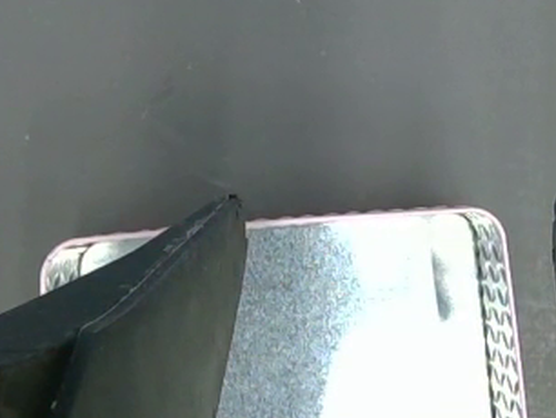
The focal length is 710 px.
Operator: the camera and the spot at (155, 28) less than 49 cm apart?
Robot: yes
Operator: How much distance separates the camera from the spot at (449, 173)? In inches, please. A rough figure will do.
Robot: I'd estimate 12 in.
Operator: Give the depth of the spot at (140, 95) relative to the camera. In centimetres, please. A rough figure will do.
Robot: Estimated at 32 cm.
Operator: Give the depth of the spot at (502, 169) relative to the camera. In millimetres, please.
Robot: 315 mm.
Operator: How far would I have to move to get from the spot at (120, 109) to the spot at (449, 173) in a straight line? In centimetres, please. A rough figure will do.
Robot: Somewhere around 15 cm.
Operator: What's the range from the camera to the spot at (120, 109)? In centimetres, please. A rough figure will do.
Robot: 32 cm or so.
